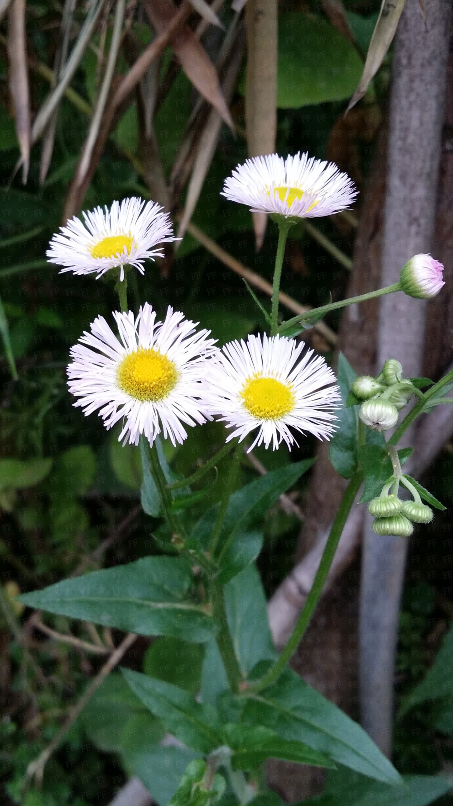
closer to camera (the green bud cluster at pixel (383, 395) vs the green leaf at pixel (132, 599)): The green bud cluster
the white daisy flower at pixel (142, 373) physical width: 0.02 m
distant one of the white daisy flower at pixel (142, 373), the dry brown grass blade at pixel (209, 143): The dry brown grass blade
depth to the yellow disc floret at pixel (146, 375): 0.14 m
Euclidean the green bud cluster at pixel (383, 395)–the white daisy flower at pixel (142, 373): 0.04 m
